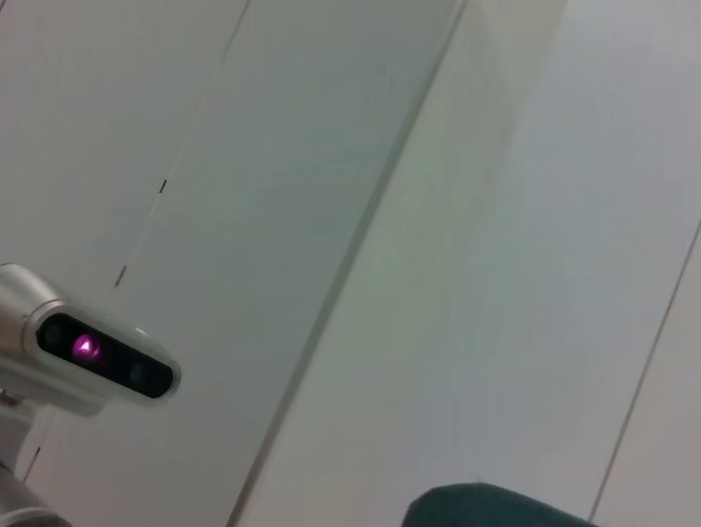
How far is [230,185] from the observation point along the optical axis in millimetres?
1105

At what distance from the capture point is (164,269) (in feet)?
3.575

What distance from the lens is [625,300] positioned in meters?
0.663

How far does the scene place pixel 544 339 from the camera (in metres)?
0.731

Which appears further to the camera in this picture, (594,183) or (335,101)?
(335,101)

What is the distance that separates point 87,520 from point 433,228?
25.07 inches

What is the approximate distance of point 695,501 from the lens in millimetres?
539

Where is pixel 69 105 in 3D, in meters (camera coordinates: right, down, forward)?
(-0.386, -0.218, 1.045)

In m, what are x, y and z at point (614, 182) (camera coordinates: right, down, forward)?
(0.255, -0.078, 0.730)

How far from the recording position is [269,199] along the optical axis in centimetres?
112.2

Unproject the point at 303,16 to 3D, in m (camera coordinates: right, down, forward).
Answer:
(-0.070, -0.366, 1.120)

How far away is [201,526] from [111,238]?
0.436 metres

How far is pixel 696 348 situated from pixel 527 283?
21.7 cm

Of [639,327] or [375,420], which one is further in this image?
[375,420]

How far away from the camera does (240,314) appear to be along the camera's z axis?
1119 millimetres

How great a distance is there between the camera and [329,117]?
44.96 inches

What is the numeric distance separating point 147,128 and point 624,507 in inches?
31.08

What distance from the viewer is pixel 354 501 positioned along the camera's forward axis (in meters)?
0.903

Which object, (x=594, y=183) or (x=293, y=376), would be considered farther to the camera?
(x=293, y=376)

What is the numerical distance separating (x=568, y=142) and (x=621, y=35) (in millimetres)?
124

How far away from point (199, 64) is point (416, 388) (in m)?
0.559
